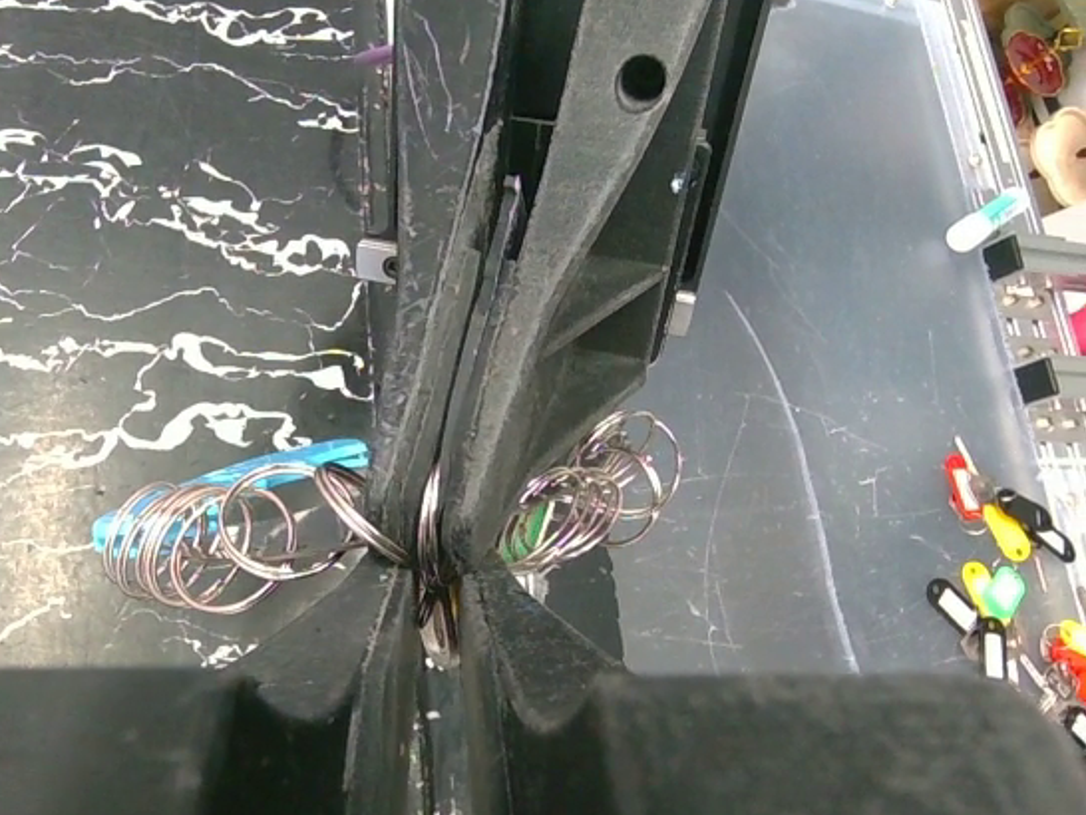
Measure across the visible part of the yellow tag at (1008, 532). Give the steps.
Real size ≈ 4.5 cm
Edge pixels: (994, 503), (1022, 560)
Size in the image = √((1022 − 994)² + (560 − 503)²) = 64 px
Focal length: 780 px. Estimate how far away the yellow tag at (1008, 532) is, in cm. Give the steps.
Depth = focal length × real size / size in the image = 780 × 4.5 / 64 = 54.8 cm
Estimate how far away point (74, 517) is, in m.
0.374
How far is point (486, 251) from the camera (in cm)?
12.4
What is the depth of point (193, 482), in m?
0.394
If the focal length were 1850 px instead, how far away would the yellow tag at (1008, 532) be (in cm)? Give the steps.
Depth = focal length × real size / size in the image = 1850 × 4.5 / 64 = 130.1 cm
